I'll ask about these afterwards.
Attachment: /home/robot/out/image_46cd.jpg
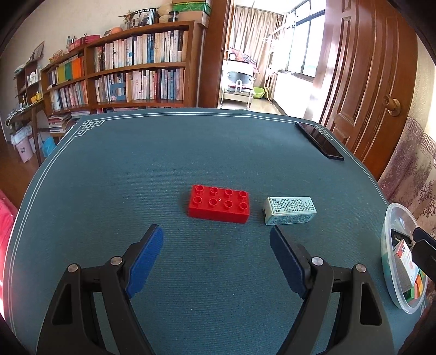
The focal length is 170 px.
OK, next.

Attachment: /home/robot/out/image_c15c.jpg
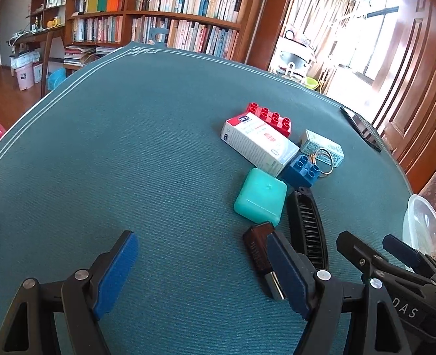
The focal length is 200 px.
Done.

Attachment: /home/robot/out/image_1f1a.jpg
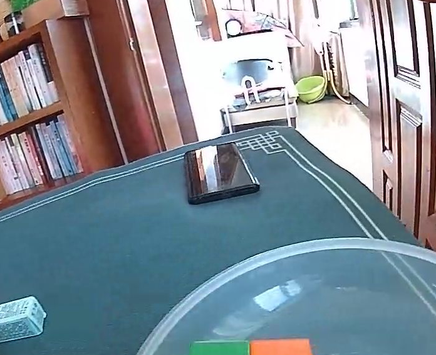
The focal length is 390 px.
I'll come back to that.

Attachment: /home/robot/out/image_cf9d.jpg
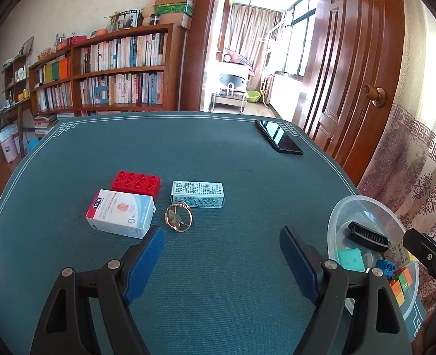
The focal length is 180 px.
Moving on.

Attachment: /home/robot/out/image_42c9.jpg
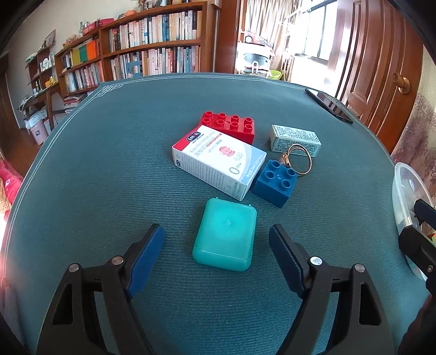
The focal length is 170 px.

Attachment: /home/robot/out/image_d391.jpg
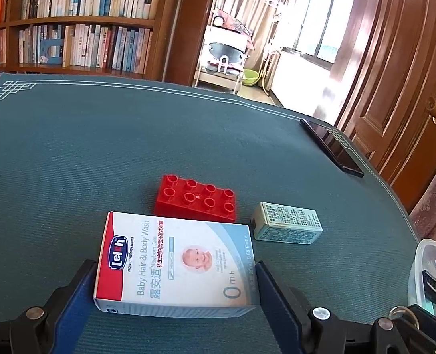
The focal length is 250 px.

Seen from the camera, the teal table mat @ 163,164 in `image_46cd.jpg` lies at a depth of 23.6 cm.
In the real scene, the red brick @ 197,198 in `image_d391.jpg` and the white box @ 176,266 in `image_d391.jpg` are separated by 9.2 cm, point to point.
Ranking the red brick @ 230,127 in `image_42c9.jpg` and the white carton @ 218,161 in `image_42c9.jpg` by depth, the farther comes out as the red brick.
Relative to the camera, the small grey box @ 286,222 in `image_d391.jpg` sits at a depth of 19.8 cm.
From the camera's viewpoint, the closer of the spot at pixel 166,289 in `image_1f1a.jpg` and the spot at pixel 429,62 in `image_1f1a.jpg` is the spot at pixel 166,289 in `image_1f1a.jpg`.
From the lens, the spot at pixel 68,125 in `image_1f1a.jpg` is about 108.4 cm away.
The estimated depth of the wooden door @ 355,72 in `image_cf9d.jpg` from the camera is 49.1 cm.
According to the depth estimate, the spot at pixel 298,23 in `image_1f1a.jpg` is 438.9 cm from the camera.
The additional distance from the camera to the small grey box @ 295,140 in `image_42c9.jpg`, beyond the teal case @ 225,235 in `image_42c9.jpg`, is 6.4 cm.
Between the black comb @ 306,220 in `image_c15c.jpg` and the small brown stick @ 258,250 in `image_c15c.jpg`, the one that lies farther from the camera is the black comb.
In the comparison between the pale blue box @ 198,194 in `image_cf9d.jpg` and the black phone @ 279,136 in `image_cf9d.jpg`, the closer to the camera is the pale blue box.
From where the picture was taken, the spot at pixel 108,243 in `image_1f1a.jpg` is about 38.4 cm away.
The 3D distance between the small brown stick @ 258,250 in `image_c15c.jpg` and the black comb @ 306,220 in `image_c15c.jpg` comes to 6.0 cm.
